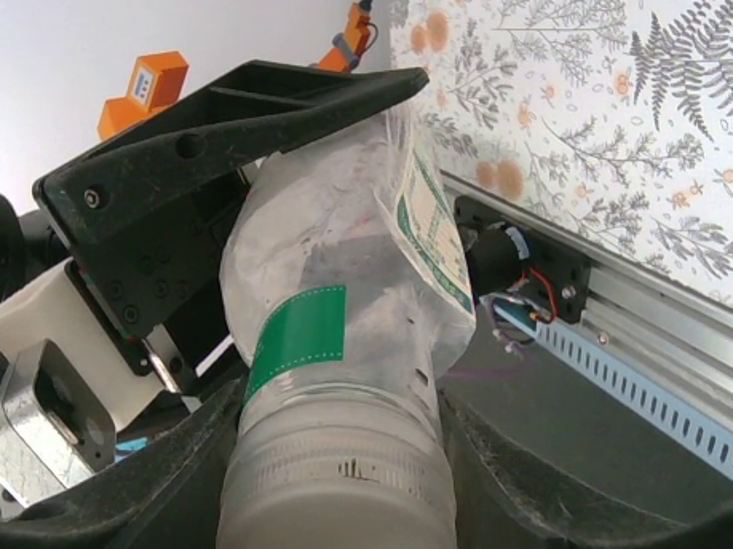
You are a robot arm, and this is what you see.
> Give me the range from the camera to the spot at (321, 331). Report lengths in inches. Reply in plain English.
Judging by eye, the spot at (321, 331) is 5 inches from the camera.
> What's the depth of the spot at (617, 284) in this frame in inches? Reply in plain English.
The estimated depth of the spot at (617, 284) from the camera is 21 inches.
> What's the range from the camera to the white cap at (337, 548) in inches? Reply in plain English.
The image puts the white cap at (337, 548) at a depth of 4 inches.
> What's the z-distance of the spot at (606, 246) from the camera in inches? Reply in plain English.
The spot at (606, 246) lies at roughly 21 inches from the camera.
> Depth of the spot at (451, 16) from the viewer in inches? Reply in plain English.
The camera is separated from the spot at (451, 16) by 26 inches.
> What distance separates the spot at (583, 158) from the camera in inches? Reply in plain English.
The spot at (583, 158) appears at a camera distance of 21 inches.
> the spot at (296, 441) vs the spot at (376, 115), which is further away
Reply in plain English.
Of the two, the spot at (296, 441) and the spot at (376, 115), the farther is the spot at (376, 115).
